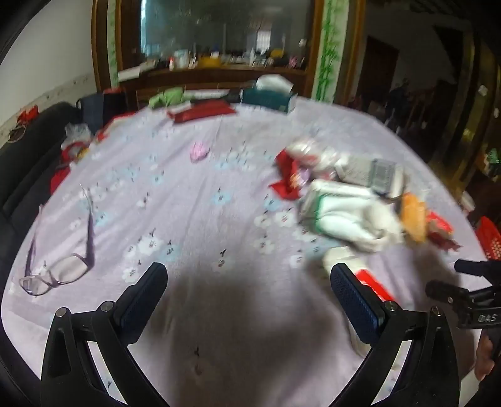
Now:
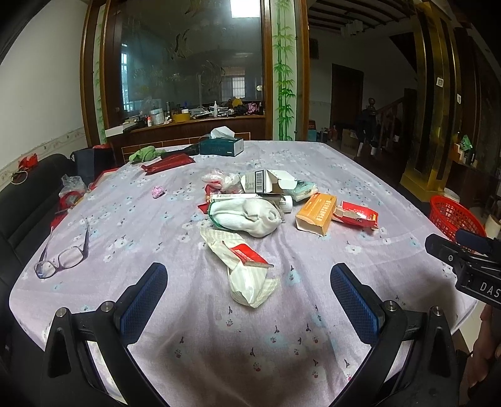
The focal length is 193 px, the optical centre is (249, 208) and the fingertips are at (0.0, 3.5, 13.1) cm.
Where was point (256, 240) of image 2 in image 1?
[363, 255]
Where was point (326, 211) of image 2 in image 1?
[422, 223]
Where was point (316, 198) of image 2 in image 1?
[409, 201]
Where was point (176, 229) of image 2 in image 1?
[245, 225]
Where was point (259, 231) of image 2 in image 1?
[377, 249]
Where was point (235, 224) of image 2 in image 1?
[348, 234]
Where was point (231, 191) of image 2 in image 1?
[321, 174]
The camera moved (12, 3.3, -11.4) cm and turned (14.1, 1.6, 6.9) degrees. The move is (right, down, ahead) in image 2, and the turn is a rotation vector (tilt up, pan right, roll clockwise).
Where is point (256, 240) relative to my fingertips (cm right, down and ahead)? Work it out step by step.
In image 1: (363, 255)
Lens distortion: too large to triangulate
Estimated depth ≈ 28.7 cm
Right of the camera = (x - centre x) · depth / focal length = (256 - 249) · 28.7 / 193 = 1.0 cm
Down from the camera = (y - centre y) · depth / focal length = (240 - 208) · 28.7 / 193 = 4.8 cm
Offset = (right, down, depth) - fingertips = (1.0, 4.8, 28.7) - (0.0, 3.5, 13.1) = (1.0, 1.3, 15.6) cm
Between the fingers? no
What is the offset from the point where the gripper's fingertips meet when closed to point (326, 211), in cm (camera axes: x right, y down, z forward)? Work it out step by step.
In image 1: (422, 223)
Lens distortion: too large to triangulate
Estimated depth ≈ 30.6 cm
Right of the camera ≈ 12.9 cm
Down from the camera ≈ 0.6 cm
Offset = (right, down, depth) - fingertips = (12.9, 0.6, 30.6) - (0.0, 3.5, 13.1) = (12.9, -2.9, 17.5) cm
Between the fingers? no
